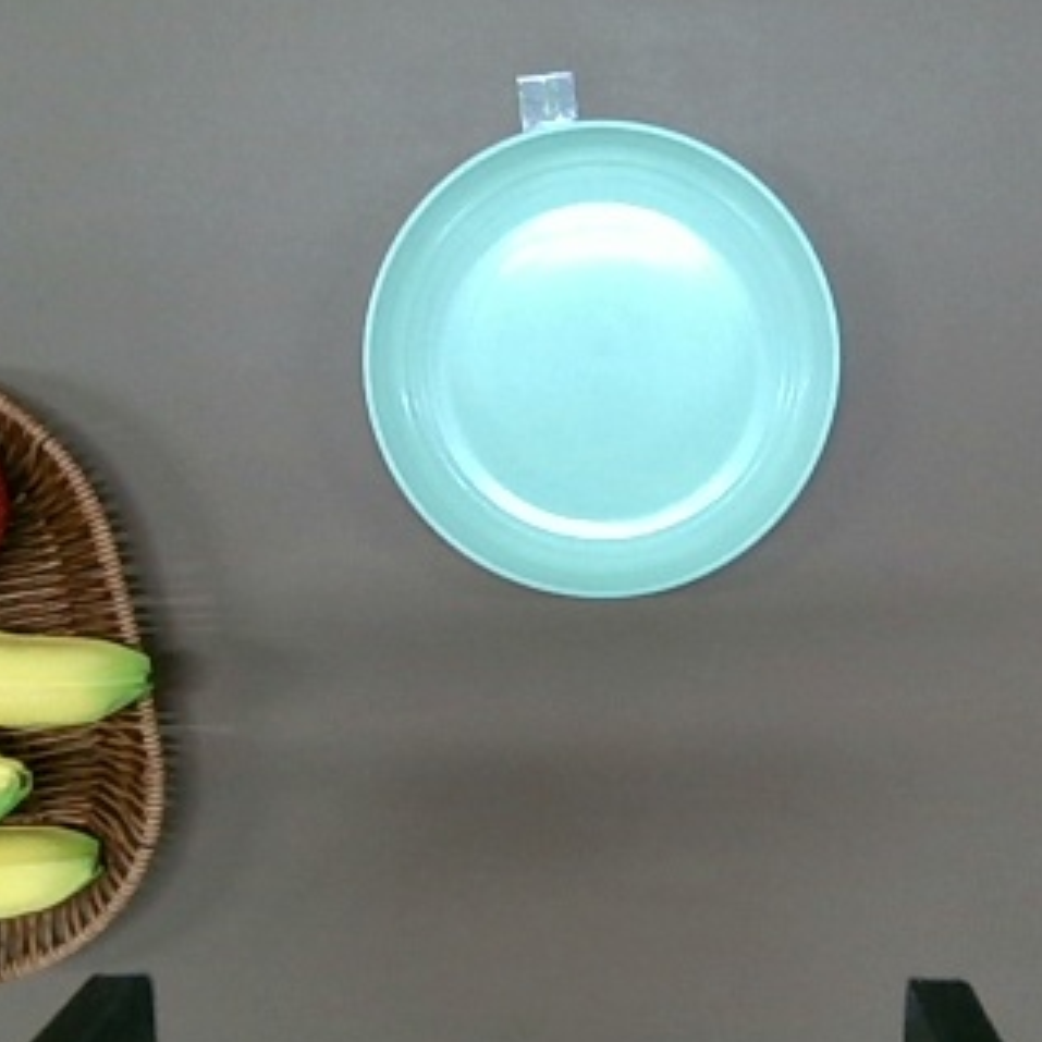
How far into the scene is the brown wicker basket, counting from the camera? A rough figure will do. Reply in plain English.
549 millimeters from the camera.

Check whether the width of the mint-green plate is under 90 millimeters.
Nope

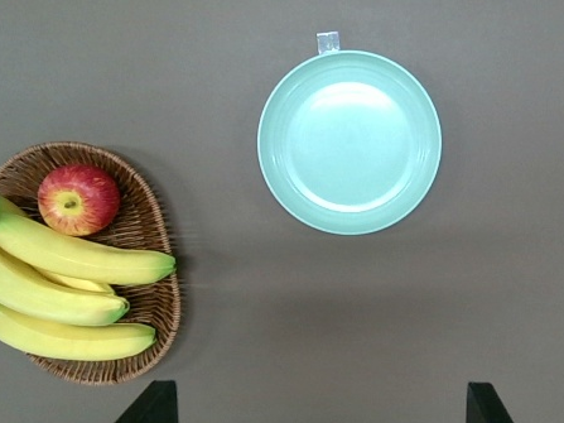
How far into the scene is the brown wicker basket, counting from the camera? A rough figure will do. Reply in plain English.
548 millimeters from the camera.

